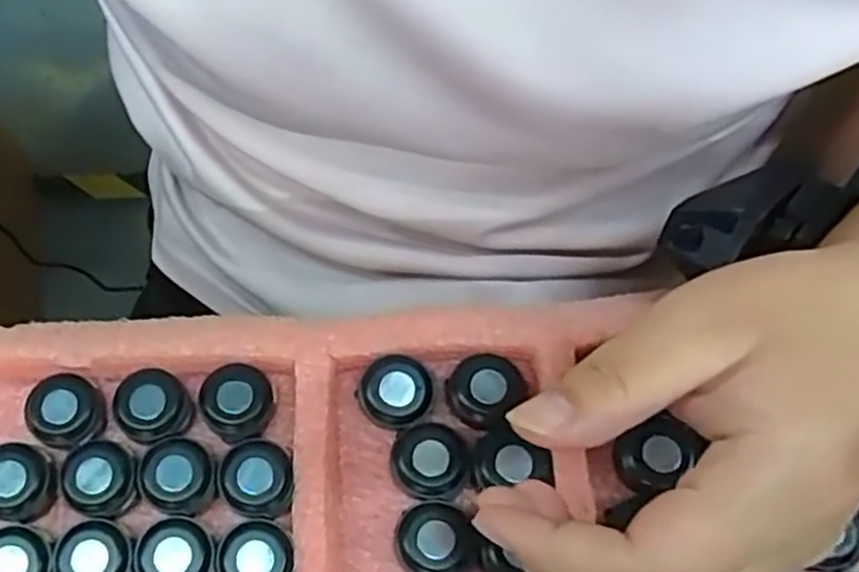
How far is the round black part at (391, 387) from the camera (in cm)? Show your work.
Endpoints: (358, 390), (433, 390)
Real size ≈ 3.0 cm
Apparent size = 433 − 358 = 75 px
Focal length ≈ 760 px
Distance = focal length × real size ÷ apparent size = 760 × 3.0 ÷ 75 = 30.4 cm
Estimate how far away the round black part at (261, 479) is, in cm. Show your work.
Endpoints: (256, 439), (256, 517)
Real size ≈ 3.0 cm
Apparent size = 517 − 439 = 78 px
Distance = focal length × real size ÷ apparent size = 760 × 3.0 ÷ 78 = 29.2 cm
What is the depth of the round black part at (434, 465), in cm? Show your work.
Endpoints: (390, 460), (468, 460)
Real size ≈ 3.0 cm
Apparent size = 468 − 390 = 78 px
Distance = focal length × real size ÷ apparent size = 760 × 3.0 ÷ 78 = 29.2 cm
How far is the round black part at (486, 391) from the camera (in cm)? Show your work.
Endpoints: (446, 391), (528, 391)
Real size ≈ 3.2 cm
Apparent size = 528 − 446 = 82 px
Distance = focal length × real size ÷ apparent size = 760 × 3.2 ÷ 82 = 29.7 cm
